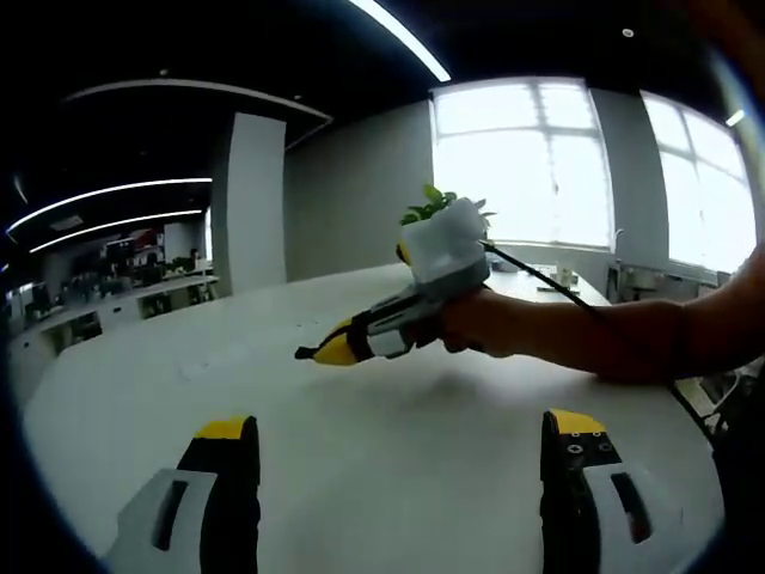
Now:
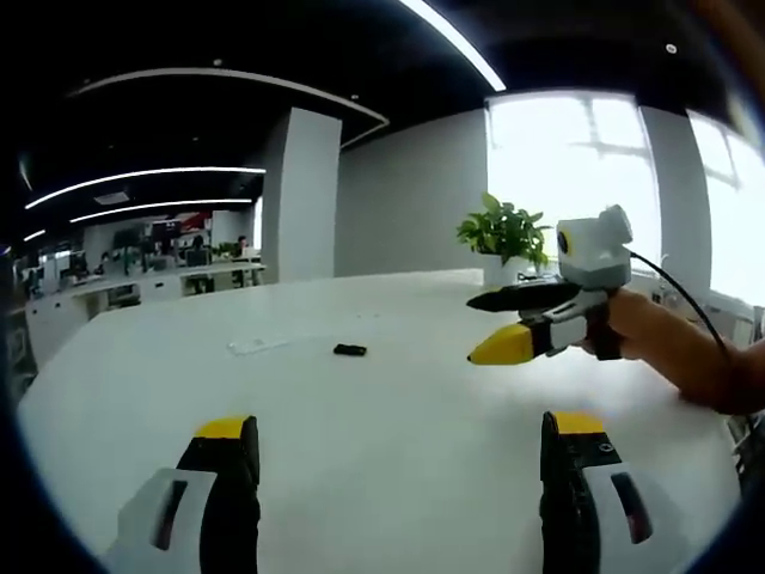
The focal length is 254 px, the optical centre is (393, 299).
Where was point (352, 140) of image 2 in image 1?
[295, 141]
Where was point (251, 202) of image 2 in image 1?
[201, 213]
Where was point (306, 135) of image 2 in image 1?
[250, 140]
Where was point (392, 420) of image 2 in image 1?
[323, 433]
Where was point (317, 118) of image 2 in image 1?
[260, 122]
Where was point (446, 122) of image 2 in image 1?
[390, 116]
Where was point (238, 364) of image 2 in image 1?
[186, 388]
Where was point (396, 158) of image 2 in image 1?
[341, 156]
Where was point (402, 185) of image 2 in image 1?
[348, 183]
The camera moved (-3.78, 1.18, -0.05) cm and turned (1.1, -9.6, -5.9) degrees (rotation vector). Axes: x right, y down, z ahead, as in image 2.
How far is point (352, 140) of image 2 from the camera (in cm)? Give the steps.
In image 1: (295, 141)
Lens distortion: too large to triangulate
Depth ~ 311.6 cm
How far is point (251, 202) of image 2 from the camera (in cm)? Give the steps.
In image 1: (201, 213)
Lens distortion: too large to triangulate
Depth ~ 477.8 cm
